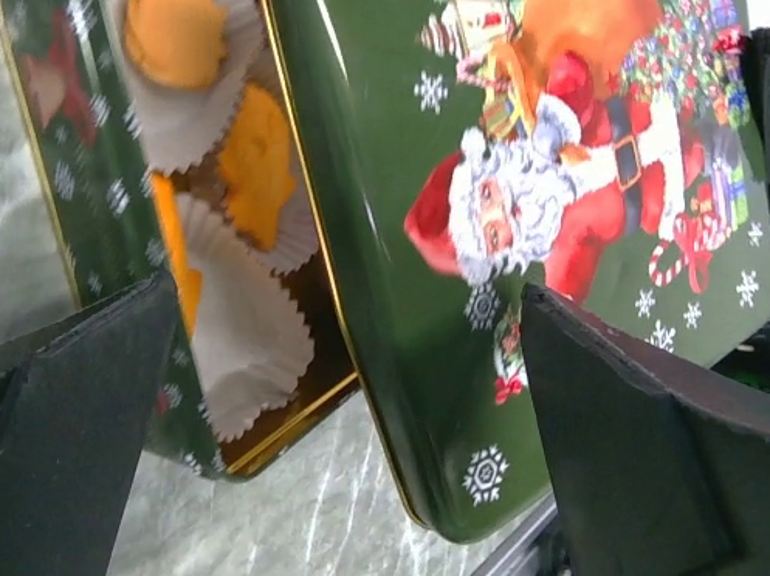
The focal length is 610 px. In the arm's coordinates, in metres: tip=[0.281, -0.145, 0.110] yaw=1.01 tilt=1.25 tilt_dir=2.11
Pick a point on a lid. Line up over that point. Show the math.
Lid: pixel (515, 115)
Where the gripper would land: (345, 292)
Gap right in the picture ≈ 0.022 m
Gap up in the picture ≈ 0.044 m
Picture right, in the arm's axes = (cos(yaw), sin(yaw)) = (cos(1.01), sin(1.01)) = (0.532, 0.847)
Picture up, in the arm's axes = (-sin(yaw), cos(yaw)) = (-0.847, 0.532)
Move = gap right * picture right + gap up * picture up = 0.022 * (0.532, 0.847) + 0.044 * (-0.847, 0.532) = (-0.026, 0.042) m
New position = tip + move = (0.281, -0.145) + (-0.026, 0.042) = (0.255, -0.103) m
Distance to move = sqrt((-0.026)^2 + 0.042^2) = 0.049 m
Lined up already (within 0.02 m)? 0.049 >= 0.02, so no
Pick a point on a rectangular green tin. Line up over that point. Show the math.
Rectangular green tin: pixel (95, 251)
Where the gripper would land: (345, 292)
Gap right in the picture ≈ -0.023 m
Gap up in the picture ≈ 0.010 m
Picture right, in the arm's axes = (cos(yaw), sin(yaw)) = (cos(1.01), sin(1.01)) = (0.532, 0.847)
Picture up, in the arm's axes = (-sin(yaw), cos(yaw)) = (-0.847, 0.532)
Move = gap right * picture right + gap up * picture up = -0.023 * (0.532, 0.847) + 0.010 * (-0.847, 0.532) = (-0.021, -0.014) m
New position = tip + move = (0.281, -0.145) + (-0.021, -0.014) = (0.260, -0.159) m
Distance to move = sqrt((-0.021)^2 + (-0.014)^2) = 0.025 m
Lined up already (within 0.02 m)? 0.025 >= 0.02, so no
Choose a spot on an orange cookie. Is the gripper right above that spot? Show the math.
Orange cookie: pixel (174, 27)
Where the gripper would land: (345, 292)
Gap right in the picture ≈ -0.003 m
Gap up in the picture ≈ 0.086 m
Picture right, in the arm's axes = (cos(yaw), sin(yaw)) = (cos(1.01), sin(1.01)) = (0.532, 0.847)
Picture up, in the arm's axes = (-sin(yaw), cos(yaw)) = (-0.847, 0.532)
Move = gap right * picture right + gap up * picture up = -0.003 * (0.532, 0.847) + 0.086 * (-0.847, 0.532) = (-0.074, 0.043) m
New position = tip + move = (0.281, -0.145) + (-0.074, 0.043) = (0.207, -0.102) m
Distance to move = sqrt((-0.074)^2 + 0.043^2) = 0.086 m
Lined up (within 0.02 m)? 0.086 >= 0.02, so no
